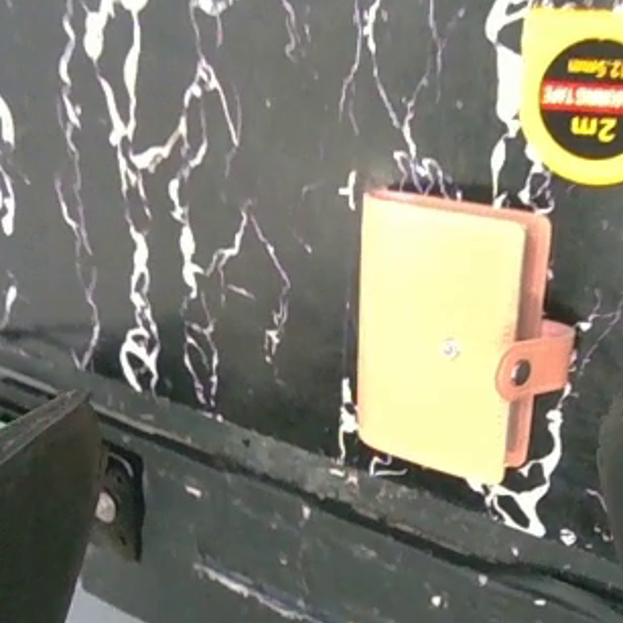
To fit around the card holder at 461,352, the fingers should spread 8.6 centimetres.
